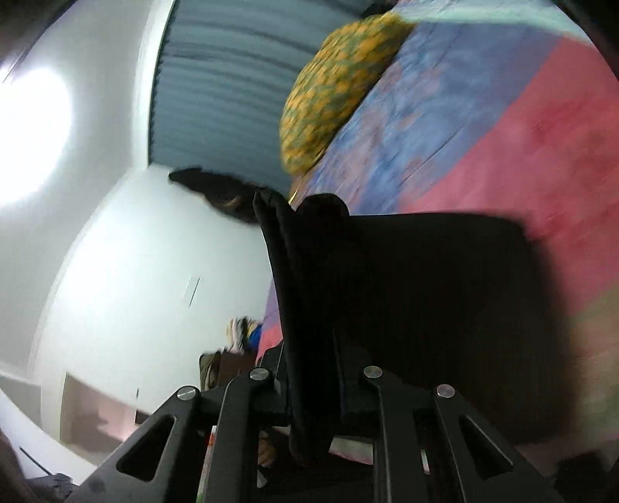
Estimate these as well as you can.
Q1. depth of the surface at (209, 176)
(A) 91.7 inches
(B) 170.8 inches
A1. A

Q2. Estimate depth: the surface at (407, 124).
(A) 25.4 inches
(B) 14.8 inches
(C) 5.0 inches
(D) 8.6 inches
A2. B

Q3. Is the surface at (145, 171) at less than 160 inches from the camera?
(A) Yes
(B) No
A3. A

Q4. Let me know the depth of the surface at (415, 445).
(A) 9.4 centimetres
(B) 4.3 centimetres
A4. B

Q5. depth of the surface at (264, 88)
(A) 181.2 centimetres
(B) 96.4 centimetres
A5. A

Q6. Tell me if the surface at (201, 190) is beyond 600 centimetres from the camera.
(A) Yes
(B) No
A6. B

